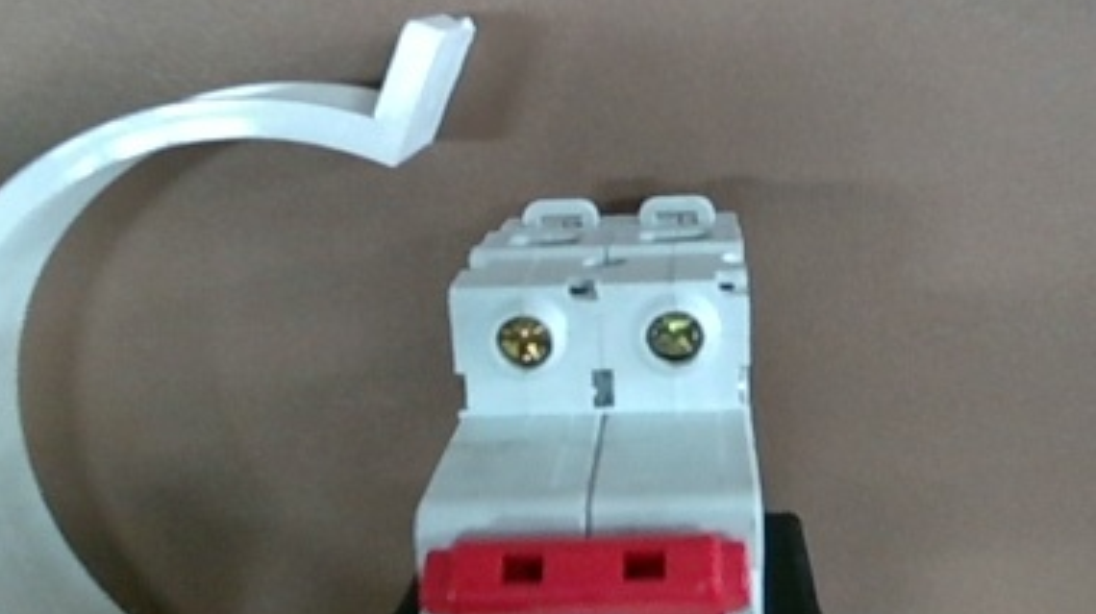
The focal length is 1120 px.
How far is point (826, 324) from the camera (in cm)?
18.6
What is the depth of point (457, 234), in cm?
18.5
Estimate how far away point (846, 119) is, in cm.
17.9
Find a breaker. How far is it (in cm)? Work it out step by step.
Pixel: (592, 500)
Opposite edges: (416, 524), (762, 524)
Size in pixels = 762 - 416 = 346 px
True size ≈ 3.6 cm
Distance = focal length · true size / size in pixels = 1120 · 3.6 / 346 = 11.7 cm
